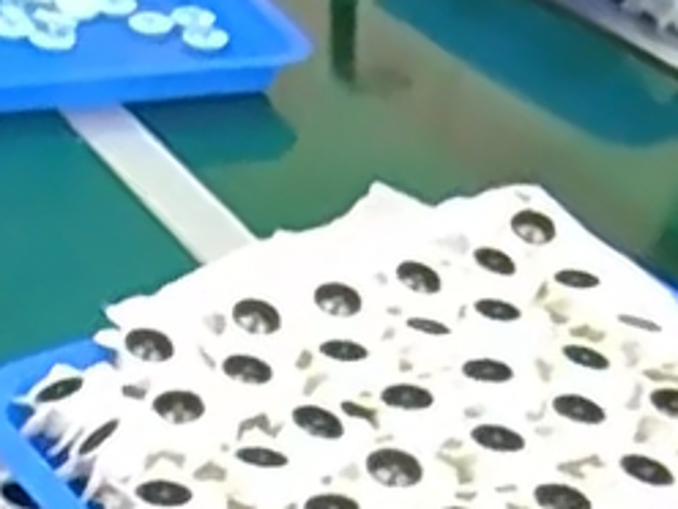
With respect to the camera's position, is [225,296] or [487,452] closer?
[487,452]

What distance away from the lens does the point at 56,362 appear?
0.666 meters

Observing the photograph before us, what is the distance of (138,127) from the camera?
3.360 ft

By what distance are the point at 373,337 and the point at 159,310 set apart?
9.2 centimetres

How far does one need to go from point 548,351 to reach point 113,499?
212 millimetres

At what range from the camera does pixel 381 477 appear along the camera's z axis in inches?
24.93

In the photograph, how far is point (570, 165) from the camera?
1605 mm

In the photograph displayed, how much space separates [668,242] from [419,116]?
1.615 ft

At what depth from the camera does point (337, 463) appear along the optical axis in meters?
0.637

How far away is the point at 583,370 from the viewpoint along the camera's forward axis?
28.16 inches

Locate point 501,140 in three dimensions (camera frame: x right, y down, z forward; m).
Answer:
(0.152, -0.108, 1.581)

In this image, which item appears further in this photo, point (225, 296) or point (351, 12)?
point (351, 12)

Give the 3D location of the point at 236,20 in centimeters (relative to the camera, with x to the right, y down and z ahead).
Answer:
(-7.2, -16.6, 115.9)

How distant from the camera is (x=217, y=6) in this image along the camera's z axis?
1193mm

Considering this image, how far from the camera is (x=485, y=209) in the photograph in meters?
0.809

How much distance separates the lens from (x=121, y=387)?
2.165 ft

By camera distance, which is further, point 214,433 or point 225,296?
point 225,296

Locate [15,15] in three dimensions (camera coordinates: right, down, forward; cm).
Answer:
(-22.5, -16.7, 112.4)

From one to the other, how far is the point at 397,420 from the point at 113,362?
4.62 inches

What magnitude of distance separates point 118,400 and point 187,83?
462mm

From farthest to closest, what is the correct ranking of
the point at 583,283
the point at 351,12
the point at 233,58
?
1. the point at 351,12
2. the point at 233,58
3. the point at 583,283

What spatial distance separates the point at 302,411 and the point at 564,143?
975 mm

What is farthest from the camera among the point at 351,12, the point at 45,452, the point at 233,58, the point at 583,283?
the point at 351,12
